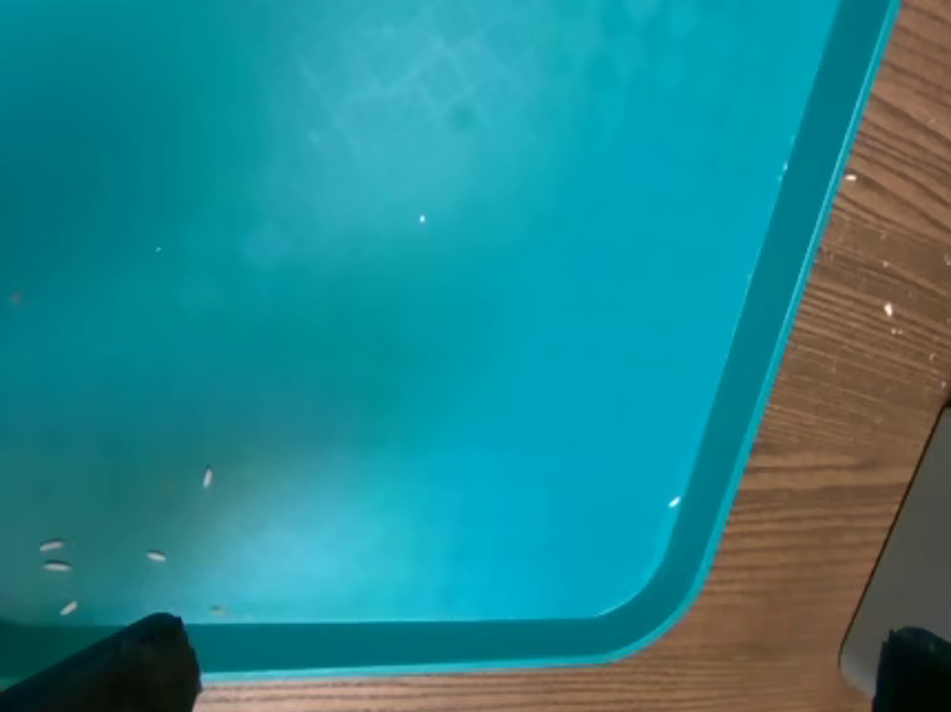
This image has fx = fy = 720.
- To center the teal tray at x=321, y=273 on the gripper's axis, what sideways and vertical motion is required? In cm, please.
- 7.0 centimetres left; 0.6 centimetres up
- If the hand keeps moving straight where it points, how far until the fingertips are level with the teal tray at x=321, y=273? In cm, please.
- 15.9 centimetres
